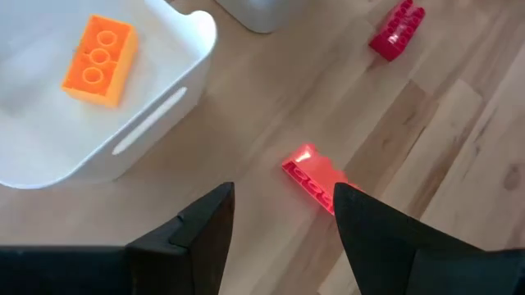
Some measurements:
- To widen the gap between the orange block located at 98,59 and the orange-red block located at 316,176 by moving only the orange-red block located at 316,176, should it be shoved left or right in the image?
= right
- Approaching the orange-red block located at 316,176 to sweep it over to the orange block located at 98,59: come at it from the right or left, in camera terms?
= right
